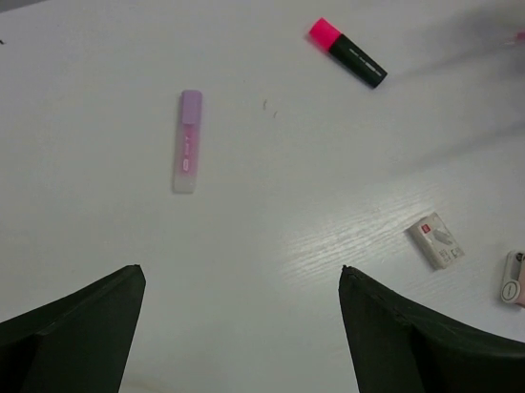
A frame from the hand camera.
Is the whitish eraser's pixel x-coordinate greater than half the image width?
1) no
2) yes
Answer:
2
To find the whitish eraser in a copy of this photo rotated 180 degrees, should you look on the right or left?
1) right
2) left
Answer:
2
